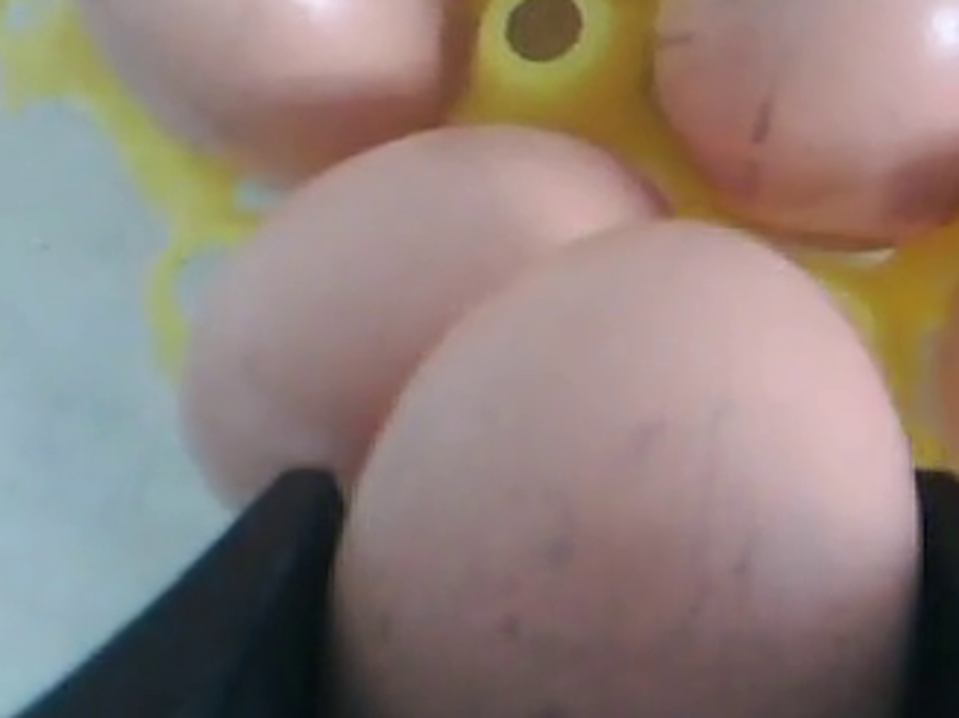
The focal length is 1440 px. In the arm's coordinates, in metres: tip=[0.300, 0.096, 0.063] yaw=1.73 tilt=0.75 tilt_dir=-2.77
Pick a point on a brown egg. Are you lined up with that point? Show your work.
Brown egg: pixel (626, 584)
Going straight down, the gripper lands at: (619, 574)
Offset right in the picture ~ 0.006 m
Offset up in the picture ~ -0.004 m
Picture right, in the arm's axes = (cos(yaw), sin(yaw)) = (cos(1.73), sin(1.73)) = (-0.159, 0.987)
Picture up, in the arm's axes = (-sin(yaw), cos(yaw)) = (-0.987, -0.159)
Move = offset right * picture right + offset up * picture up = 0.006 * (-0.159, 0.987) + (-0.004) * (-0.987, -0.159) = (0.003, 0.007) m
Target = tip + move = (0.300, 0.096) + (0.003, 0.007) = (0.303, 0.103) m
Distance to move = sqrt(0.003**2 + 0.007**2) = 0.008 m
Lined up (within 0.02 m)? 0.008 < 0.02, so yes
